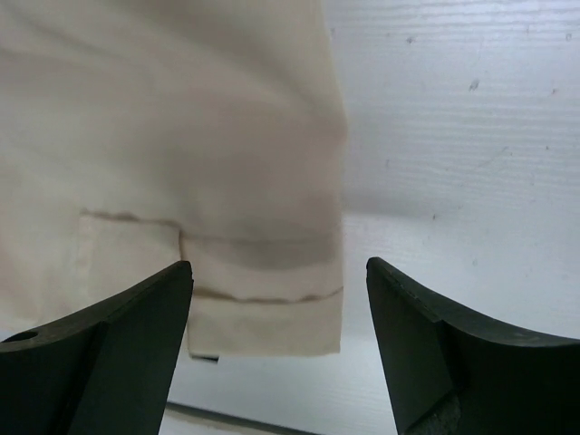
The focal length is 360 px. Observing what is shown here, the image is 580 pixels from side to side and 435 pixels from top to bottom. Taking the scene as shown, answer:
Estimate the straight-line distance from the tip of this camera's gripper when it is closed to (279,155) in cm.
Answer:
6.5

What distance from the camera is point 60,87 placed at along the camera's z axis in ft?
0.646

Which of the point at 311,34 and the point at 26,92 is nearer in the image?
the point at 311,34

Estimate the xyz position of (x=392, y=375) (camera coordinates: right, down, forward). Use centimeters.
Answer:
(3.2, 4.9, 11.3)

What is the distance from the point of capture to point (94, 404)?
0.076 metres

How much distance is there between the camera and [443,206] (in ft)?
0.589

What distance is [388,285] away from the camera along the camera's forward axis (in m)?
0.116

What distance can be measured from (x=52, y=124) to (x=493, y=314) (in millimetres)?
273

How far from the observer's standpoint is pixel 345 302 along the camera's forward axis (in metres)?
0.211

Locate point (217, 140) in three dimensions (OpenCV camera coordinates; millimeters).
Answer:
(-39, -42, 190)

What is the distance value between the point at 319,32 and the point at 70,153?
0.159 metres

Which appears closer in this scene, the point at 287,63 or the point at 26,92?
the point at 287,63

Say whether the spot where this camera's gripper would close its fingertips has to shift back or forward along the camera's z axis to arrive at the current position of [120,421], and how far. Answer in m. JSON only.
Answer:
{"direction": "back", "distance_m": 0.062}

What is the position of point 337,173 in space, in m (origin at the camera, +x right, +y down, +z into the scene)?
(0.023, -0.024, 0.184)

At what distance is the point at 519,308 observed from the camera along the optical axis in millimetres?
191

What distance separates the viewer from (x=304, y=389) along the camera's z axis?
9.52 inches

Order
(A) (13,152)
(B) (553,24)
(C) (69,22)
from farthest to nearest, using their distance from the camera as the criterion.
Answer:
(A) (13,152) > (C) (69,22) > (B) (553,24)

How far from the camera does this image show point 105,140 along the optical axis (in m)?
0.203

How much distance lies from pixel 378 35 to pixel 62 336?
0.526 feet

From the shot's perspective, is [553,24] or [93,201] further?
[93,201]

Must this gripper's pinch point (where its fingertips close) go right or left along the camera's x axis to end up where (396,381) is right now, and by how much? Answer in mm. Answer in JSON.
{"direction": "right", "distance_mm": 37}

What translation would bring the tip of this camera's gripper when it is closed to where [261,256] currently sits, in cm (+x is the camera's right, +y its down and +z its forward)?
(-1.3, 0.2, 6.2)

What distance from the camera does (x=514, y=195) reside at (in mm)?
171

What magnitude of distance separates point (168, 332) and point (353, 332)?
0.425 ft

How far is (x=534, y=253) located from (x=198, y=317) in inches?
7.55

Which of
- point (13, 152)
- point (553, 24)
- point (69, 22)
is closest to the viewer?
point (553, 24)

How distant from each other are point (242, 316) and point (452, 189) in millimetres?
141
